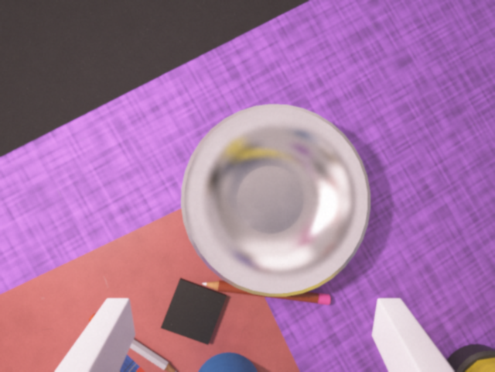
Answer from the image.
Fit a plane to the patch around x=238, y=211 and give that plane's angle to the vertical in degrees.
87 deg
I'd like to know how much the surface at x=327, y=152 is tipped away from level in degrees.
48 deg
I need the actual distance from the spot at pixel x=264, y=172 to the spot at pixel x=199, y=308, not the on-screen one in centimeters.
15.6 centimetres
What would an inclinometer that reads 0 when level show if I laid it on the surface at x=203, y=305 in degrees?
0 deg
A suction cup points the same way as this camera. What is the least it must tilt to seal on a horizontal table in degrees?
7 deg
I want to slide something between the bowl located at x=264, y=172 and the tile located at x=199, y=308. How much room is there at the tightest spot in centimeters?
3.5 centimetres
